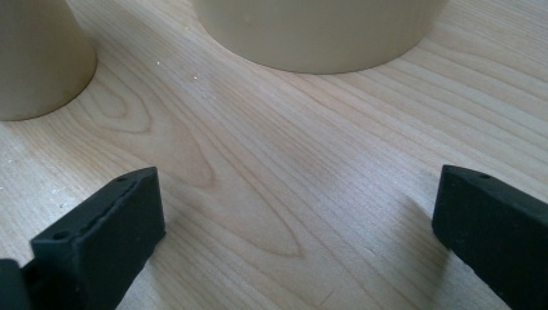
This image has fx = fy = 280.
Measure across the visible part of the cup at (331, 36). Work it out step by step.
True size ≈ 9.7 cm
Endpoints: (213, 36), (421, 36)
Apparent size = 421 − 213 = 208 px
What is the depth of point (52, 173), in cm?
10.5
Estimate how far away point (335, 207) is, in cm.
9.9
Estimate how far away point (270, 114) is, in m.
0.117
